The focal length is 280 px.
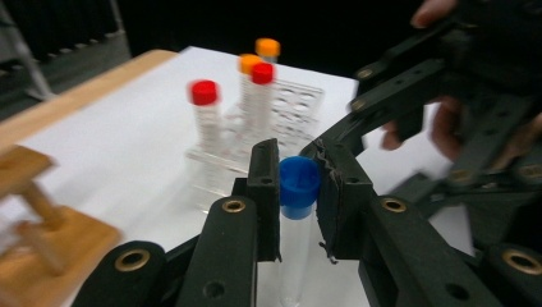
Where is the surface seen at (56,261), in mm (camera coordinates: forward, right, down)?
(194, -151, 76)

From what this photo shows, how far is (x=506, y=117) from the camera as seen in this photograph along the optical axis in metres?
0.11

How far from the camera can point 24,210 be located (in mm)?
260

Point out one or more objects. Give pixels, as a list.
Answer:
- blue cap (298, 183)

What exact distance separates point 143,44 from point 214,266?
5.184 ft

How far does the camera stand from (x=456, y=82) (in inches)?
5.58

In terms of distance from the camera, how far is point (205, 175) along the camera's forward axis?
24.3cm

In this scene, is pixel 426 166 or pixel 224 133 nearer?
pixel 224 133

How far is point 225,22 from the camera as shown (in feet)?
3.78

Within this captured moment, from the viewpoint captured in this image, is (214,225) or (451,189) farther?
(451,189)

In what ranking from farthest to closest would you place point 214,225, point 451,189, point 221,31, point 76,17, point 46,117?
point 76,17 → point 221,31 → point 46,117 → point 451,189 → point 214,225

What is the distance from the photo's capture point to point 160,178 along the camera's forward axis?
29.9 cm

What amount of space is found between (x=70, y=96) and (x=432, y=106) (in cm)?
58.9

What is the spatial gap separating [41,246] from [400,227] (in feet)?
0.72

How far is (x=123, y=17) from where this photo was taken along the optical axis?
1266 millimetres

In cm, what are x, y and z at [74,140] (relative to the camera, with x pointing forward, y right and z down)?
(34.2, -24.3, -1.7)

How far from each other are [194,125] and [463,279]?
14.16 inches

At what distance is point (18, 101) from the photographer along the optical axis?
1.51m
